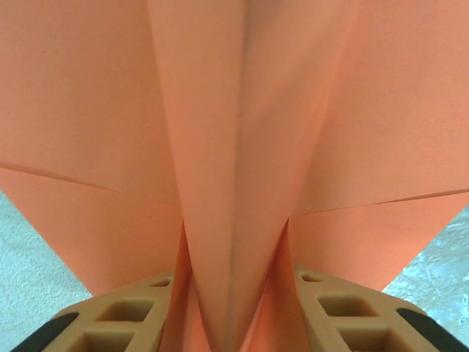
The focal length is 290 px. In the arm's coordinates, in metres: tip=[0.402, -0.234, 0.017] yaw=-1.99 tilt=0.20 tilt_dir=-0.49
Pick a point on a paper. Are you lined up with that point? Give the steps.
Paper: at (341, 73)
Spot straight below the gripper: (234, 278)
Error right in the image ≈ 0.027 m
Error up in the image ≈ 0.064 m
Image right, in the arm's axes = (cos(yaw), sin(yaw)) = (cos(-1.99), sin(-1.99)) = (-0.407, -0.913)
Image up, in the arm's axes = (-sin(yaw), cos(yaw)) = (0.913, -0.407)
Move = error right × image right + error up × image up = 0.027 × (-0.407, -0.913) + 0.064 × (0.913, -0.407) = (0.047, -0.051) m
Goal = tip + move = (0.402, -0.234) + (0.047, -0.051) = (0.449, -0.285) m
Length of the move = √(0.047² + (-0.051)²) = 0.069 m
Lined up (within 0.02 m)? 0.069 ≥ 0.02, so no
